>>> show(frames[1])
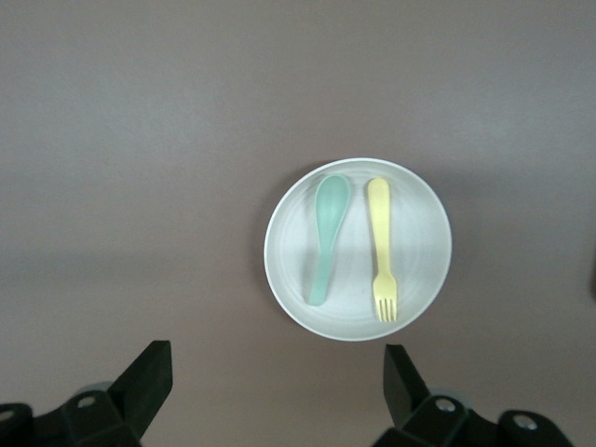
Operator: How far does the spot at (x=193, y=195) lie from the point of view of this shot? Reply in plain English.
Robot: Roughly 38.0 centimeters.
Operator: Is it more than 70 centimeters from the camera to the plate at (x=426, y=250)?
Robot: no
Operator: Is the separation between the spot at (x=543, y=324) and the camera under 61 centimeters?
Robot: yes
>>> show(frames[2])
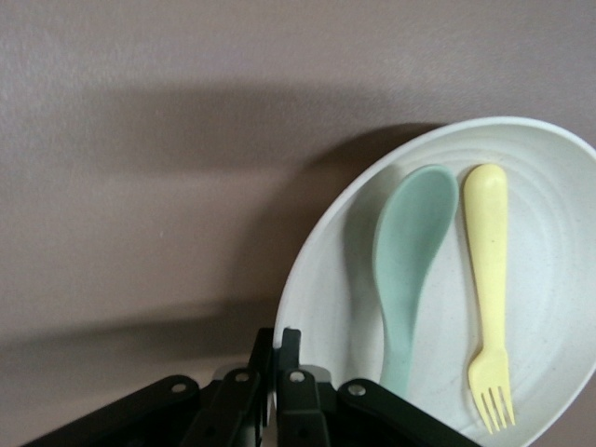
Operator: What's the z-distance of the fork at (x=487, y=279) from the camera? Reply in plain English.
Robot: Its depth is about 18.3 centimeters.
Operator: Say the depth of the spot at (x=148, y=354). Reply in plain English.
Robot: 15.6 centimeters or so.
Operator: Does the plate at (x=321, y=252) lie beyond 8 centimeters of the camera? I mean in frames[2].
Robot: yes
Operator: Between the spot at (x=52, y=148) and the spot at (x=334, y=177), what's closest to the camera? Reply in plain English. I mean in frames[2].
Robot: Closer: the spot at (x=52, y=148)
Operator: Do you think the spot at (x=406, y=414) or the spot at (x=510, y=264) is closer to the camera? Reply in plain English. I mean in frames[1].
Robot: Closer: the spot at (x=406, y=414)
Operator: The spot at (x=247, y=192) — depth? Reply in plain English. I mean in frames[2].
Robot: About 14.9 centimeters.
